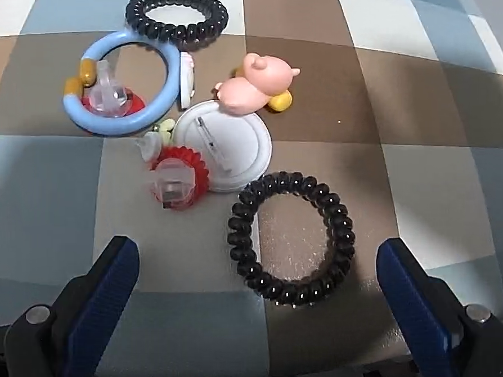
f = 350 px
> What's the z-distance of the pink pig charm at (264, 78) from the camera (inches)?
I'd estimate 5.5 in.
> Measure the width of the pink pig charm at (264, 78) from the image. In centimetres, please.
It's about 1.9 cm across.
